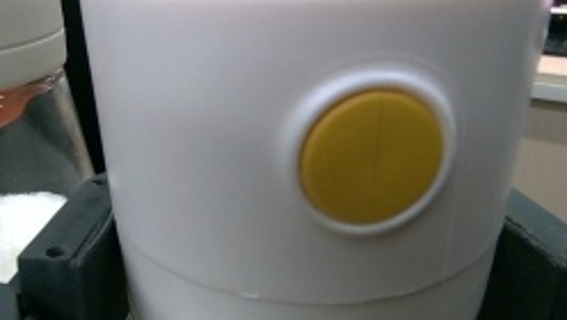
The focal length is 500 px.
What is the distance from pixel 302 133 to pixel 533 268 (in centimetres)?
4.8

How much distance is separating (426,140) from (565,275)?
36mm

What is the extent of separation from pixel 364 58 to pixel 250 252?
2.5 cm

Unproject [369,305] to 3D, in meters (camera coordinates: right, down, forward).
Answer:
(0.010, 0.018, 0.062)

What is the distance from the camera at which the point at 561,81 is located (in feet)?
4.279

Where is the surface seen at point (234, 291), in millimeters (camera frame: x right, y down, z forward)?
(-6, 16, 60)

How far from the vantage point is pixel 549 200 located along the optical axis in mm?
1394

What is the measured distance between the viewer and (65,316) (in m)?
0.068

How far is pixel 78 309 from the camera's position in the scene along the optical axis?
0.223ft

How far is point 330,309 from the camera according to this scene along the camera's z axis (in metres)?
0.061

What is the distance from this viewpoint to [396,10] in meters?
0.047

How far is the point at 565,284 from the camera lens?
0.237 ft

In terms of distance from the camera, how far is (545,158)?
136.7cm

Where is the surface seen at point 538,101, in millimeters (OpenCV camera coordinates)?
(650, -149, 1330)

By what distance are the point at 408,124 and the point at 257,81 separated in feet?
0.051

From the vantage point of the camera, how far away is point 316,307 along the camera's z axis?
0.198ft
